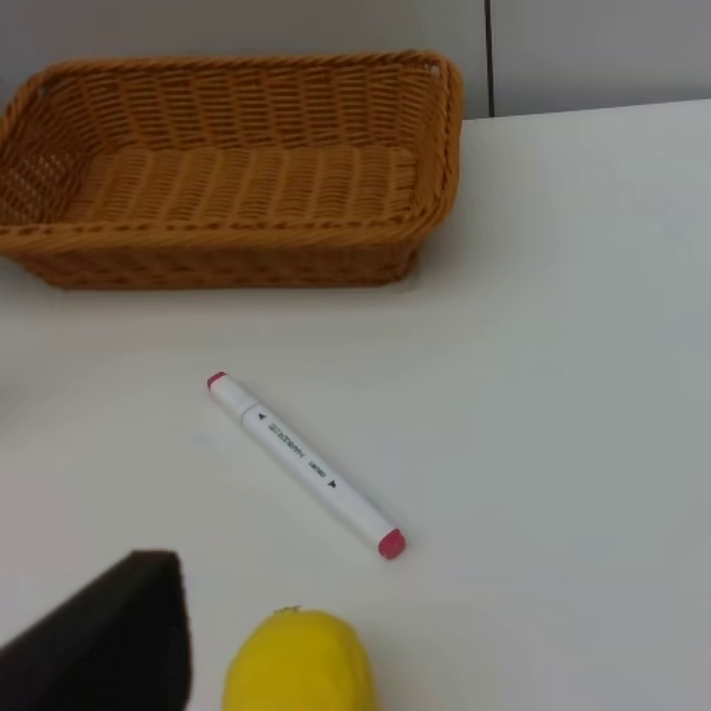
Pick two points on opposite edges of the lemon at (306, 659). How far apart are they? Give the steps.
Actual span: about 5.2 cm
Endpoints: (233, 659), (368, 659)
Span in the image = 368 - 233 = 135 px
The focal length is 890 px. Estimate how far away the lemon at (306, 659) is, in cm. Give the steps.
Distance from the camera = focal length * actual span / span in the image = 890 * 5.2 / 135 = 34.3 cm
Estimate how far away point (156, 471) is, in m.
0.459
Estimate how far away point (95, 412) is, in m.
0.487
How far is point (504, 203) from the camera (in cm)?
58.7
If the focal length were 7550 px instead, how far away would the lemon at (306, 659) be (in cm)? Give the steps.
Distance from the camera = focal length * actual span / span in the image = 7550 * 5.2 / 135 = 290.8 cm
